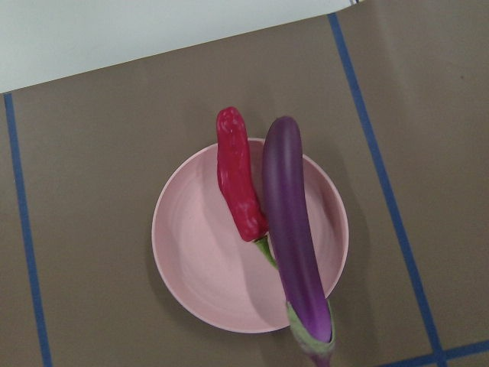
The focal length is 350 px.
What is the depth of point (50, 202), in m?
0.408
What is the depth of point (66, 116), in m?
0.422
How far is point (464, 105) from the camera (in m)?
0.396
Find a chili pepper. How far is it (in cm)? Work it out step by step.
Pixel: (234, 180)
Edge pixels: (221, 110), (251, 240)
Span in the image = sqrt((251 - 221)**2 + (240 - 110)**2) = 133 px
Physical span ~ 13.2 cm
Depth = focal length * physical span / span in the image = 350 * 13.2 / 133 = 34.7 cm
